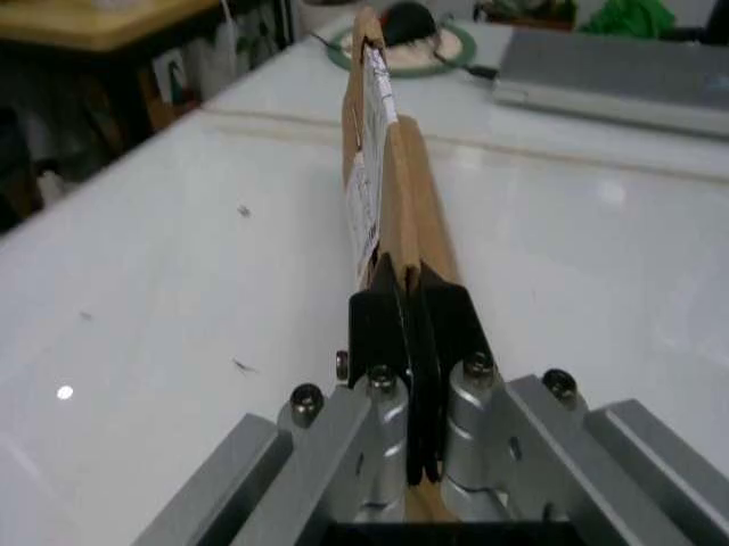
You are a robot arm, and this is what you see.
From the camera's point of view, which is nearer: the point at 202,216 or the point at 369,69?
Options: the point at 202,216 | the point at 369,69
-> the point at 369,69
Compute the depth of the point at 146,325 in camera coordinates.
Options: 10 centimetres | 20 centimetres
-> 20 centimetres
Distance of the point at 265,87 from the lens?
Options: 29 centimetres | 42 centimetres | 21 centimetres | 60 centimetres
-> 42 centimetres
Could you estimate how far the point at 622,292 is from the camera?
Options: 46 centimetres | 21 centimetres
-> 21 centimetres
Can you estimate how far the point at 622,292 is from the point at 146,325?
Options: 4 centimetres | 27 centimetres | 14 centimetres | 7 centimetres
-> 27 centimetres
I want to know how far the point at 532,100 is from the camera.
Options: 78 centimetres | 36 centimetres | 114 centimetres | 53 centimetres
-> 36 centimetres
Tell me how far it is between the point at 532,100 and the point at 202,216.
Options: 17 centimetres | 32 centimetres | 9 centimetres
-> 32 centimetres
